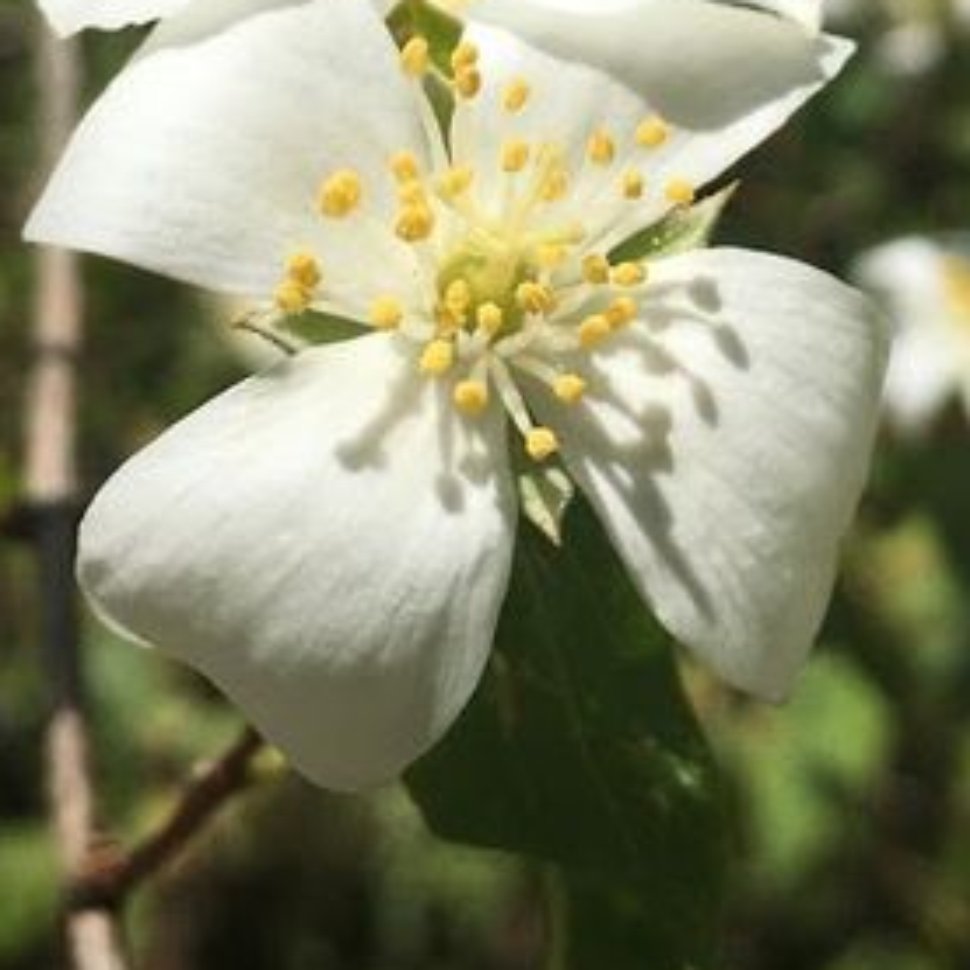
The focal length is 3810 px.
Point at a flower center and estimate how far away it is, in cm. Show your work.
Position in the image: (492, 246)
Edges: (292, 253), (642, 267)
Span in the image = sqrt((642 - 292)^2 + (267 - 253)^2) = 350 px
True span ≈ 1.2 cm
Depth = focal length * true span / span in the image = 3810 * 1.2 / 350 = 13.1 cm
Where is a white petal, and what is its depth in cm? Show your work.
Position in the image: (733, 453)
Edges: (723, 677), (740, 250)
Span in the image = sqrt((740 - 723)^2 + (677 - 250)^2) = 427 px
True span ≈ 1.4 cm
Depth = focal length * true span / span in the image = 3810 * 1.4 / 427 = 12.5 cm
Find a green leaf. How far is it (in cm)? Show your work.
Position in the image: (590, 758)
Edges: (523, 530), (653, 964)
Span in the image = sqrt((653 - 523)^2 + (964 - 530)^2) = 453 px
True span ≈ 1.5 cm
Depth = focal length * true span / span in the image = 3810 * 1.5 / 453 = 12.6 cm
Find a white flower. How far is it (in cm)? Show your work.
Position in the image: (449, 362)
Edges: (85, 117), (821, 614)
Span in the image = sqrt((821 - 85)^2 + (614 - 117)^2) = 888 px
True span ≈ 2.9 cm
Depth = focal length * true span / span in the image = 3810 * 2.9 / 888 = 12.4 cm
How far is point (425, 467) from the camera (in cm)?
12.2
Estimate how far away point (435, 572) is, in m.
0.12
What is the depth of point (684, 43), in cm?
12.7
